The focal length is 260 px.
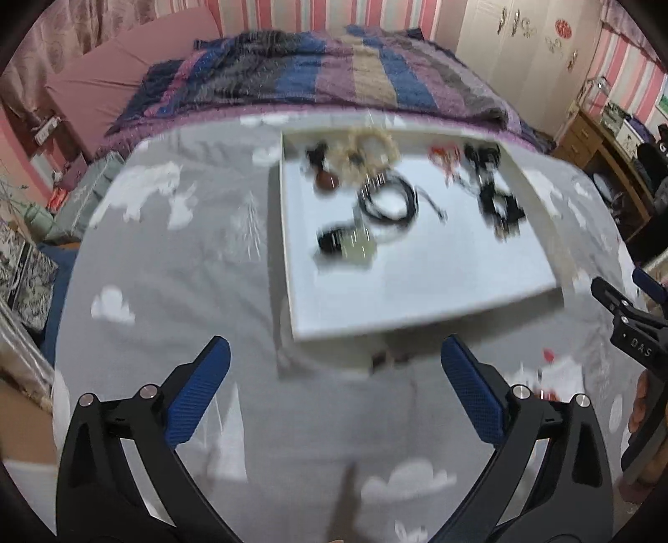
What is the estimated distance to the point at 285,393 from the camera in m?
0.18

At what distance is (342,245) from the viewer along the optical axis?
8.98 inches

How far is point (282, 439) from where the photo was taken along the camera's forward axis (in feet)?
0.53

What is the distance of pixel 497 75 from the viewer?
1.50 meters

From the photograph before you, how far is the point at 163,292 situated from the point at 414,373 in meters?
0.24

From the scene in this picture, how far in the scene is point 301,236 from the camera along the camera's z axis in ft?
0.80

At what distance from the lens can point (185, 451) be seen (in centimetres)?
14.5

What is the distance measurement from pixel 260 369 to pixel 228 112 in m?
1.02

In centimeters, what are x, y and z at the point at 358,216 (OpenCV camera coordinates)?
(2.5, -5.0, 25.8)

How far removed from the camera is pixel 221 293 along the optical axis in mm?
213

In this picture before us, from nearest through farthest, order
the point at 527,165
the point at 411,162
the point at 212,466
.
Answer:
the point at 212,466 → the point at 411,162 → the point at 527,165

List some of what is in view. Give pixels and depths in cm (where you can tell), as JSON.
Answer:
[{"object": "red cord", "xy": [445, 155]}, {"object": "pale green pendant", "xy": [355, 247], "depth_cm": 23.0}, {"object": "brown pendant", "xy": [326, 181], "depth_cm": 26.9}, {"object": "white tray", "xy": [287, 259], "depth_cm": 19.6}, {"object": "cream scrunchie", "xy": [370, 150], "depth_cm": 27.8}, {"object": "black cord bracelet", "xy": [390, 203]}]

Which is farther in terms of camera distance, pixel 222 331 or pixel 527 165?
pixel 527 165

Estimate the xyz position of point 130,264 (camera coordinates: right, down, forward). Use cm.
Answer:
(-22.3, -0.3, 21.9)

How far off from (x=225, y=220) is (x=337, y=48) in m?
1.48

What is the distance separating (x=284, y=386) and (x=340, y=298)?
0.286ft

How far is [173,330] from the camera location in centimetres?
19.3

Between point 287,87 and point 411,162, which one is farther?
point 287,87
